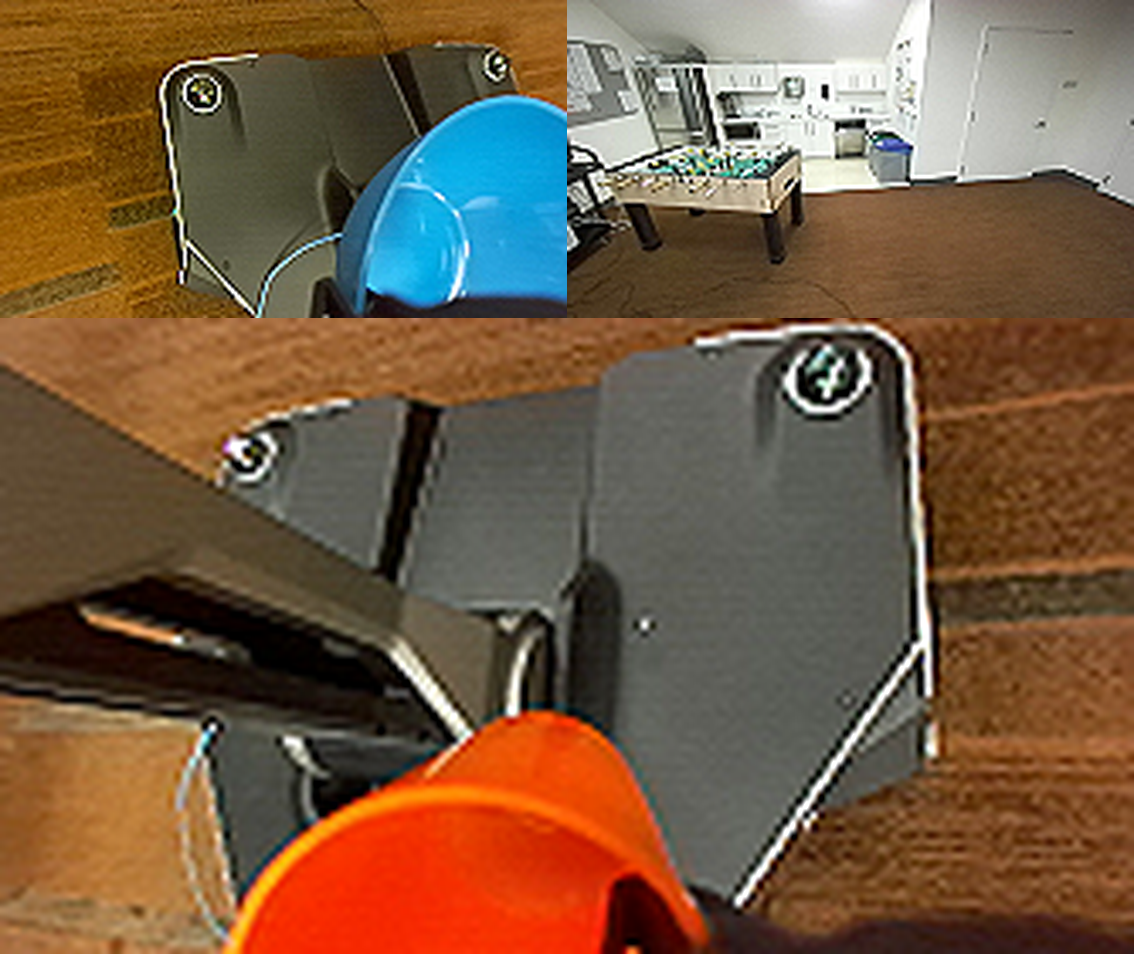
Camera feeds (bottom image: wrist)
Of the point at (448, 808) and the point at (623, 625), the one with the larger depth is the point at (623, 625).
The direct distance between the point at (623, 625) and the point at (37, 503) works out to 32.6 centimetres.
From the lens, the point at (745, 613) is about 41.5 centimetres away.
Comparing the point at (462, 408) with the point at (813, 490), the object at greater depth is the point at (462, 408).
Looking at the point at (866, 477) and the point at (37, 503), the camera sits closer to the point at (37, 503).
